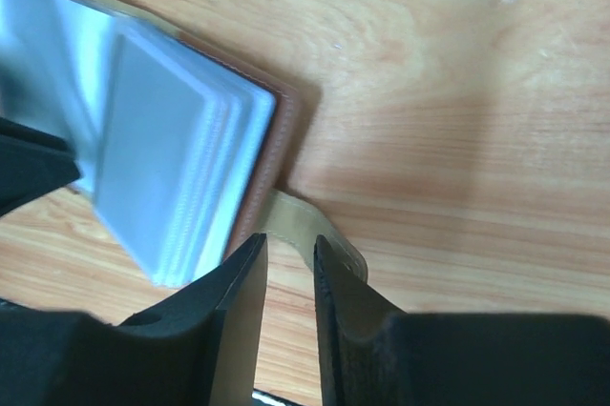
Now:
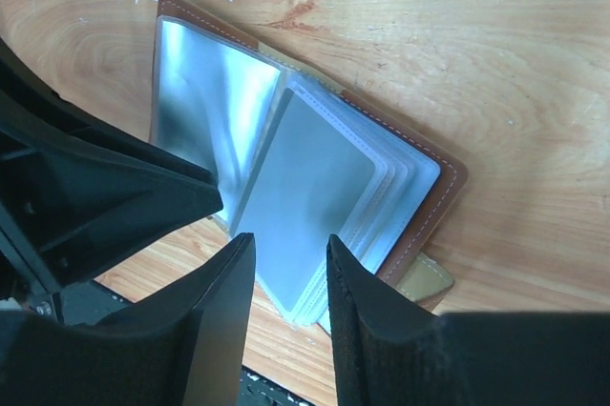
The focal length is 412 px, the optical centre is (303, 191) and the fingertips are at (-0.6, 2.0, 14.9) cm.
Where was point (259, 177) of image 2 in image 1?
[111, 136]
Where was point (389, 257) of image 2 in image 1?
[245, 199]
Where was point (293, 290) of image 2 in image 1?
[155, 250]
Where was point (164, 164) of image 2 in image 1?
out of view
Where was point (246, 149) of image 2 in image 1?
[98, 109]
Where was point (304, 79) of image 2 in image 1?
[138, 24]
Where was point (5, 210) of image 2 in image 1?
out of view
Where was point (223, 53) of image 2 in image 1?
[55, 4]
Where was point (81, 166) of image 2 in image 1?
out of view
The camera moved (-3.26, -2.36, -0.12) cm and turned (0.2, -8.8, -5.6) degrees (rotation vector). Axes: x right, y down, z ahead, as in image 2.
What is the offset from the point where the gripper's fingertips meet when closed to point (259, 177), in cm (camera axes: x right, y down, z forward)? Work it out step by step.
Match in image 1: (111, 136)
Lens distortion: small
Corrected for the turn = (111, 136) rotated by (-0.2, 8.8, 5.6) degrees = (189, 126)
Disparity in x = 189 - 259 = -70 px
Pixels from centre = 189 - 303 = -114 px
Depth = (focal length × move right - pixels from centre × move ahead) / disparity = (412 × (-3.26) - (-114) × (-0.12)) / (-70) = (-1343.12 - 13.68) / (-70) = -1356.8 / (-70) = 19.4 cm
Right of the camera = (x - centre x) × depth / focal length = (259 - 303) × 19.4 / 412 = -2.1 cm
Down from the camera = (y - centre y) × depth / focal length = (177 - 191) × 19.4 / 412 = -0.7 cm
Offset = (right, down, depth) - fingertips = (-2.1, -0.7, 19.4) - (-0.6, 2.0, 14.9) = (-1.5, -2.7, 4.5) cm
Between the fingers? no
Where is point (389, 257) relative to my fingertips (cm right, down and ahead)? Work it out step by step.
Match in image 1: (245, 199)
Lens distortion: small
Corrected for the turn = (245, 199) rotated by (-0.2, 8.8, 5.6) degrees = (308, 198)
Disparity in x = 308 - 389 = -81 px
Pixels from centre = 308 - 303 = 5 px
Depth = (focal length × move right - pixels from centre × move ahead) / disparity = (412 × (-3.26) - 5 × (-0.12)) / (-81) = (-1343.12 - (-0.6)) / (-81) = -1342.52 / (-81) = 16.6 cm
Right of the camera = (x - centre x) × depth / focal length = (389 - 303) × 16.6 / 412 = 3.5 cm
Down from the camera = (y - centre y) × depth / focal length = (257 - 191) × 16.6 / 412 = 2.7 cm
Offset = (right, down, depth) - fingertips = (3.5, 2.7, 16.6) - (-0.6, 2.0, 14.9) = (4.1, 0.7, 1.7) cm
Between the fingers? maybe
